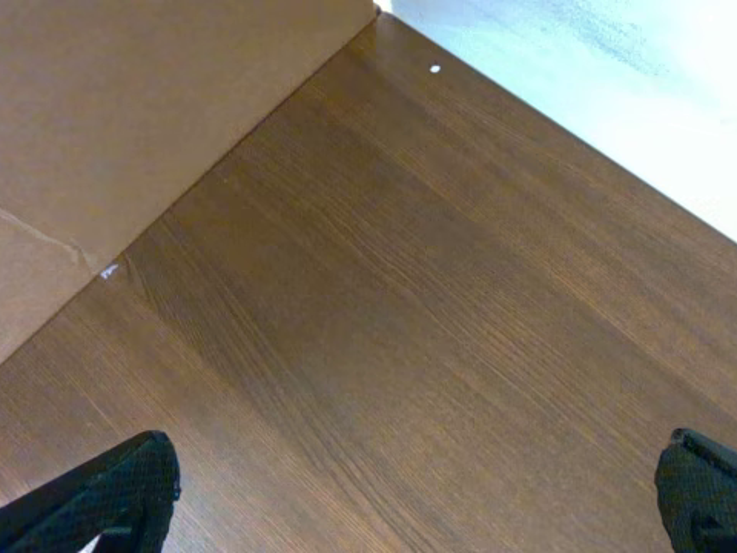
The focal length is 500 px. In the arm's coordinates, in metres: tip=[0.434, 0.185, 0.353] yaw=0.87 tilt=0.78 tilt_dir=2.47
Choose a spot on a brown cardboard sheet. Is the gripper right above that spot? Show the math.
Brown cardboard sheet: pixel (72, 139)
Going straight down, the gripper lands at: (435, 448)
Error right in the image ≈ -0.293 m
Error up in the image ≈ 0.232 m
Image right, in the arm's axes = (cos(yaw), sin(yaw)) = (cos(0.87), sin(0.87)) = (0.645, 0.764)
Image up, in the arm's axes = (-sin(yaw), cos(yaw)) = (-0.764, 0.645)
Move = error right * image right + error up * image up = -0.293 * (0.645, 0.764) + 0.232 * (-0.764, 0.645) = (-0.366, -0.074) m
Goal = tip + move = (0.434, 0.185) + (-0.366, -0.074) = (0.068, 0.111) m
Length of the move = sqrt((-0.366)^2 + (-0.074)^2) = 0.373 m
Lined up (within 0.02 m)? 0.373 >= 0.02, so no
